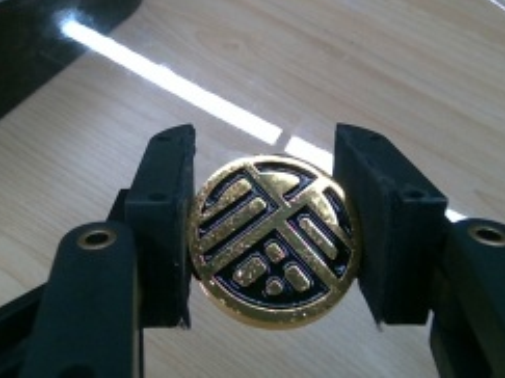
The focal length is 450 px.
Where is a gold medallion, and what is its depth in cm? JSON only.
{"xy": [273, 235], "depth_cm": 8.4}
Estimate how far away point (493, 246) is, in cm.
6.4
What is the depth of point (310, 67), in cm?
27.3
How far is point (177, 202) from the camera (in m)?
0.074
